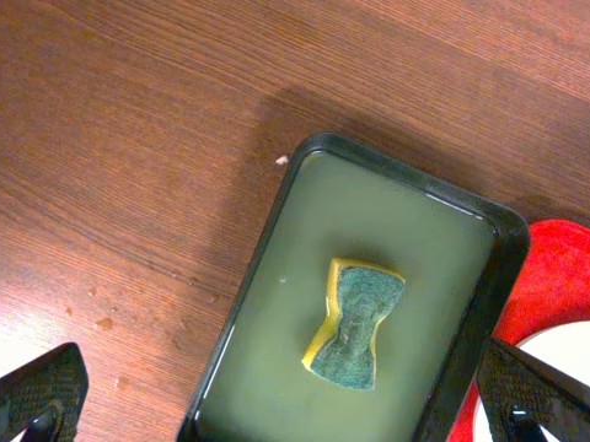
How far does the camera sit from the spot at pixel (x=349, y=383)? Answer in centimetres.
30 cm
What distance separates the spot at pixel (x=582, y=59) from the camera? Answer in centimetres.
35 cm
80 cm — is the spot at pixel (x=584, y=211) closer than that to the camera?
Yes
